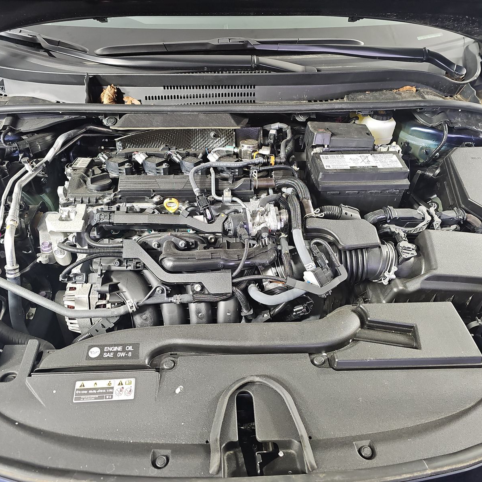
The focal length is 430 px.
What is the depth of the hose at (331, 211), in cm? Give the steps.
Edges: (319, 211), (341, 211)
Actual size ≈ 4.7 cm
Size in pixels = 341 − 319 = 22 px
Distance = focal length × actual size ÷ size in pixels = 430 × 4.7 ÷ 22 = 91.9 cm
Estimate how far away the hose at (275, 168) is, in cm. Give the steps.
Edges: (257, 169), (298, 175)
Actual size ≈ 9.3 cm
Size in pixels = √((298 − 257)² + (175 − 169)²) = 41 px
Distance = focal length × actual size ÷ size in pixels = 430 × 9.3 ÷ 41 = 97.5 cm
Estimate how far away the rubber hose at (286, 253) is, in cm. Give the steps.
Edges: (282, 234), (289, 277)
Actual size ≈ 9.3 cm
Size in pixels = √((289 − 282)² + (277 − 234)²) = 44 px
Distance = focal length × actual size ÷ size in pixels = 430 × 9.3 ÷ 44 = 90.9 cm
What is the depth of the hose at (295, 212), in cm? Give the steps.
Edges: (292, 192), (297, 229)
Actual size ≈ 7.8 cm
Size in pixels = √((297 − 292)² + (229 − 192)²) = 37 px
Distance = focal length × actual size ÷ size in pixels = 430 × 7.8 ÷ 37 = 90.6 cm
